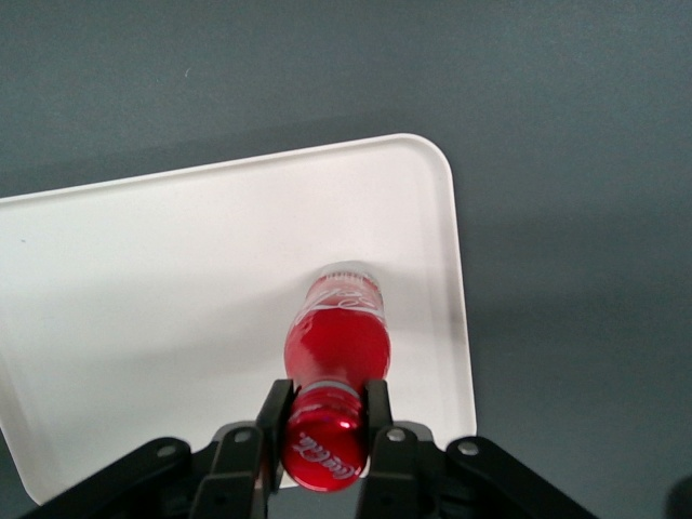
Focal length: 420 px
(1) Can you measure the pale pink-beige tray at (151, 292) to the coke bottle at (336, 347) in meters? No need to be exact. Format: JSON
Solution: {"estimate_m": 0.21}
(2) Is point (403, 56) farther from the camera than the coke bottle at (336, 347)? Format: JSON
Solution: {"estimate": true}
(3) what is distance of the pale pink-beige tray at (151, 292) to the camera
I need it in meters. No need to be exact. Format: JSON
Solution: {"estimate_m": 0.32}
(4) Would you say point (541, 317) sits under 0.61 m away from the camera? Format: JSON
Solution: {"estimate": true}
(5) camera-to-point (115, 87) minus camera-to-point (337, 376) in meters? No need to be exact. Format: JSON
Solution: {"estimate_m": 0.14}
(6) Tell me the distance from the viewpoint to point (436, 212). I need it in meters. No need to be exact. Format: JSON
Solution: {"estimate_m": 0.31}
